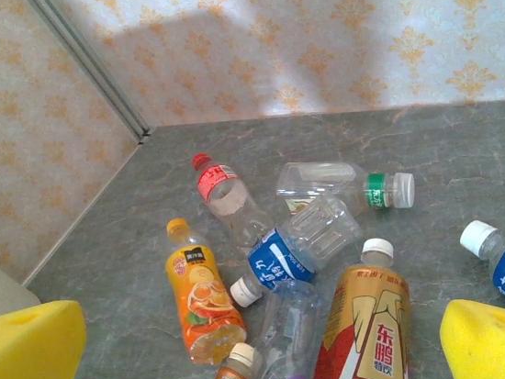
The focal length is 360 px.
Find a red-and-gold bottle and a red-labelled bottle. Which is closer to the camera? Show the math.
Red-and-gold bottle: at (368, 333), depth ≈ 28.7 cm
Red-labelled bottle: at (214, 186), depth ≈ 50.1 cm
Comparison: 28.7 < 50.1
Closer: red-and-gold bottle
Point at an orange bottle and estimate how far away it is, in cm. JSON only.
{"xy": [201, 300], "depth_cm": 37.6}
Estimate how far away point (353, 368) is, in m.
0.270
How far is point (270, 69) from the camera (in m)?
0.618
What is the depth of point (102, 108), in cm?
82.3
